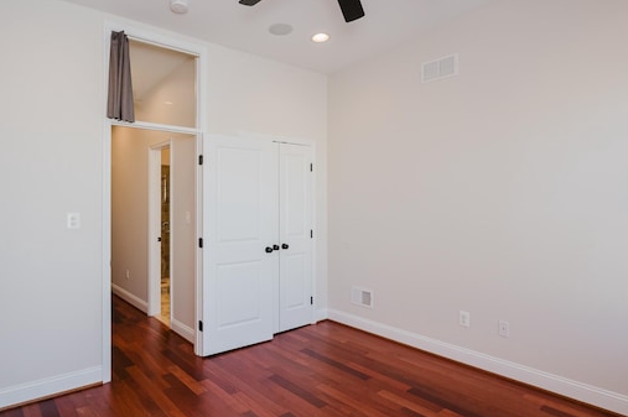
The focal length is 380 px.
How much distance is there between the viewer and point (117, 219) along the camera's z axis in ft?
18.8

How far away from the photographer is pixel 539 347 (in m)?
3.09

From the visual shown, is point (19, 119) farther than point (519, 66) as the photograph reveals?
No

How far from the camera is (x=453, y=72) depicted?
3.56m

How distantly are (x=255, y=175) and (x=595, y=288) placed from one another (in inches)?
118

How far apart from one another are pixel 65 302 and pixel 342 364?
2375mm

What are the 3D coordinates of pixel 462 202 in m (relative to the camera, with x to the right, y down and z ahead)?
(1.33, -0.06, 3.53)

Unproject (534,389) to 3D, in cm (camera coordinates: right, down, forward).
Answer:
(168, 138, 308)

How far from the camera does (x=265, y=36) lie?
362 cm

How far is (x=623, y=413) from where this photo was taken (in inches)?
107

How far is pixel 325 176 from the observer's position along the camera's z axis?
480 cm

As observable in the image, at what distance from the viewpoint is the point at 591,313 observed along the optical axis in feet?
9.36

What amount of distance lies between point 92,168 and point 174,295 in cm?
187

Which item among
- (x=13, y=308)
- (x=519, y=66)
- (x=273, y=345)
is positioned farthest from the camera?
(x=273, y=345)

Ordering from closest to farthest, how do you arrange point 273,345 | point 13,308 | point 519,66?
1. point 13,308
2. point 519,66
3. point 273,345

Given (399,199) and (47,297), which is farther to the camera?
(399,199)

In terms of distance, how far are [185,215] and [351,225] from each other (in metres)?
1.88

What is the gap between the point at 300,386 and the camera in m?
3.06

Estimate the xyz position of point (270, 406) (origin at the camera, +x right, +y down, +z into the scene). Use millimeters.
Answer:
(-316, 1411, 2754)

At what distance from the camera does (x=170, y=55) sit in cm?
376

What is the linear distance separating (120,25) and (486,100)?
3204mm

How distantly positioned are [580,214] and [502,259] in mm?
660

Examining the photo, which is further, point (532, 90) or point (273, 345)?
point (273, 345)
